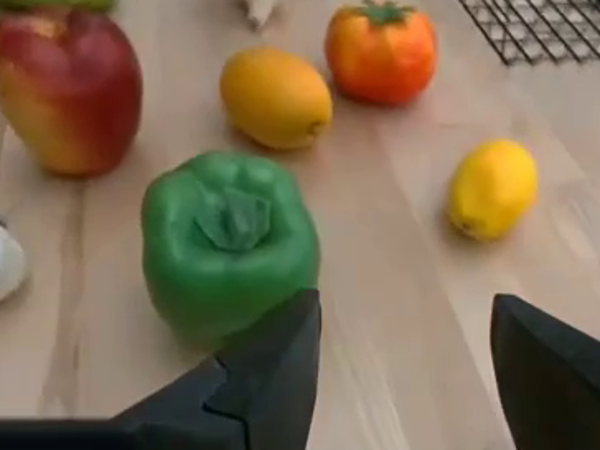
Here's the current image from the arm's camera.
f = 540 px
The green pepper near 229,243 is at a depth of 21.6 cm.
Pixel 422,241 is at a depth of 31.3 cm.
Pixel 416,373 is at a depth of 26.1 cm.
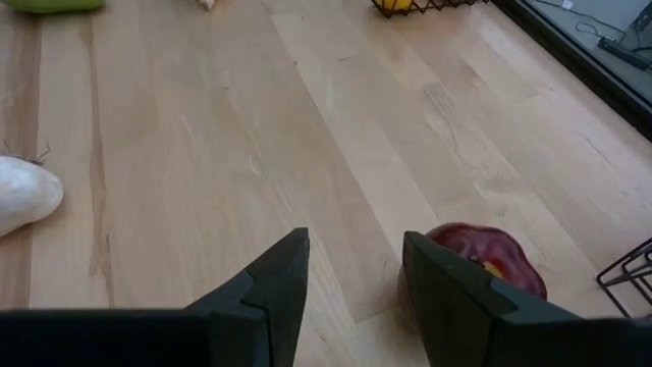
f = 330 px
The dark red apple near 485,258 is at a depth of 16.3 cm.
Pixel 358,132 is at a depth of 30.2 cm.
Pixel 400,188 is at a depth of 27.3 cm.
